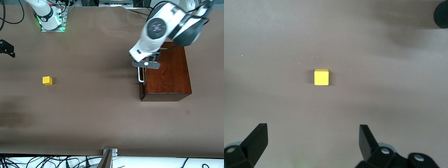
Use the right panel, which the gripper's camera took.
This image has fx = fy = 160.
> How far away from the fingertips is the block at [321, 77]?
38.6 cm
